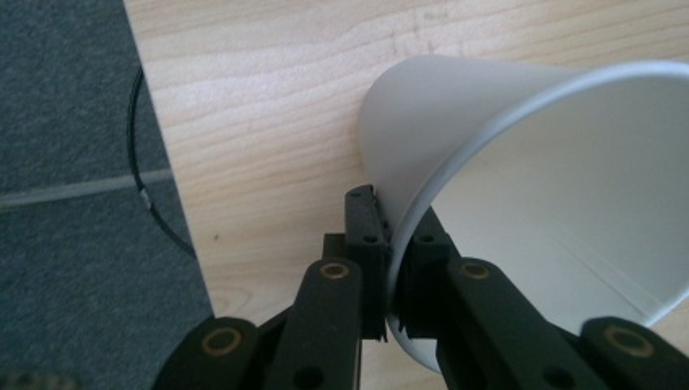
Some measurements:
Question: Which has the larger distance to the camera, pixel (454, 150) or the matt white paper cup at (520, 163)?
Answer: the matt white paper cup at (520, 163)

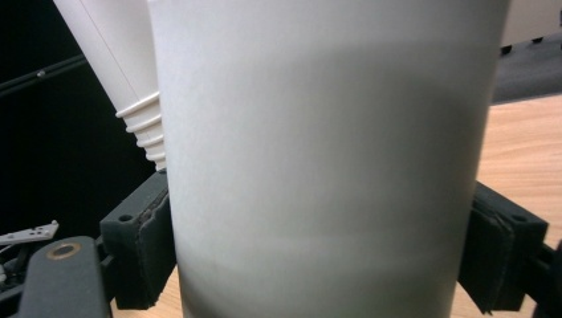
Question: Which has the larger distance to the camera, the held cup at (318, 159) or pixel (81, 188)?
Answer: pixel (81, 188)

